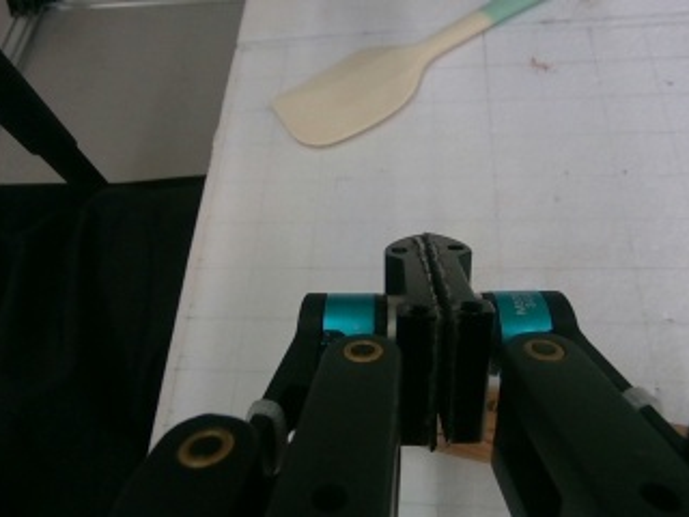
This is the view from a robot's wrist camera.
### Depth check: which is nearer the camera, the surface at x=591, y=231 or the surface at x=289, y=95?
the surface at x=591, y=231

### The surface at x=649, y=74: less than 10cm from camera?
no

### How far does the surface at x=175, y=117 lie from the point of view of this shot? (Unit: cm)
107cm

